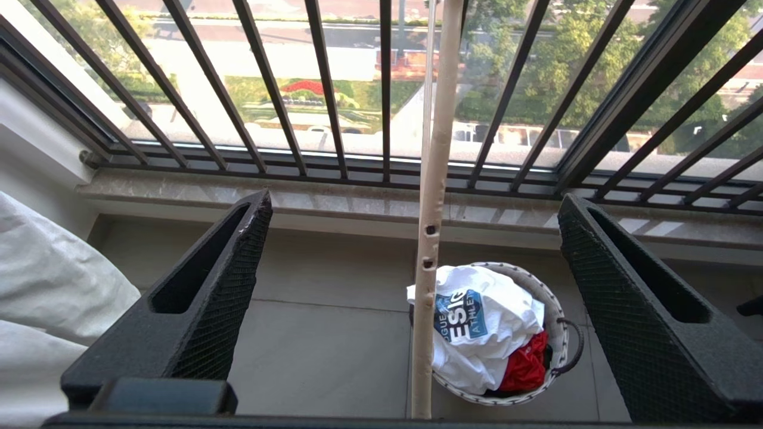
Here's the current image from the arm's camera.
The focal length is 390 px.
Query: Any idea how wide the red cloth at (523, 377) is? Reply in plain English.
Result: A grasp on the red cloth at (523, 377) requires a jaw opening of about 0.093 metres.
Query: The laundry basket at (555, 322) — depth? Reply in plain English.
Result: The distance from the camera to the laundry basket at (555, 322) is 1.004 metres.
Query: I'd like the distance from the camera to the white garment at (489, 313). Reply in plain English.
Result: The depth of the white garment at (489, 313) is 0.910 metres.
